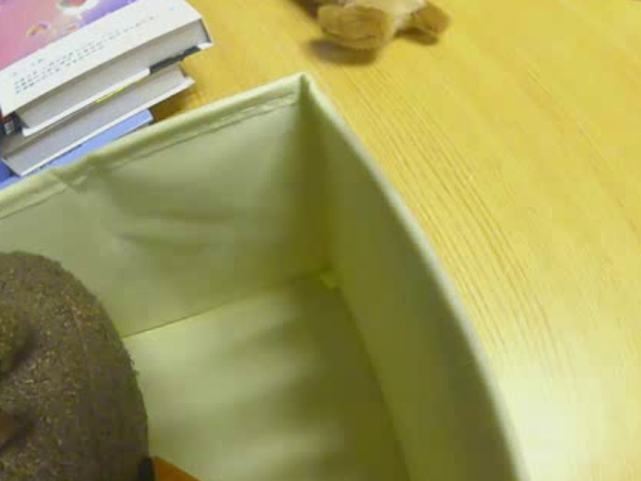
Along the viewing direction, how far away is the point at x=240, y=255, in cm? Depth: 26.0 centimetres.
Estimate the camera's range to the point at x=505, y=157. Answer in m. About 0.360 metres from the camera.
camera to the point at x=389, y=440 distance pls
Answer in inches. Looks like 10.2 inches.
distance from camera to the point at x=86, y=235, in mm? Looks like 196 millimetres.
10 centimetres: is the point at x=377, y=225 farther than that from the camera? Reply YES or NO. YES
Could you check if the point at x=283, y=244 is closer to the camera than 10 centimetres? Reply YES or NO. NO
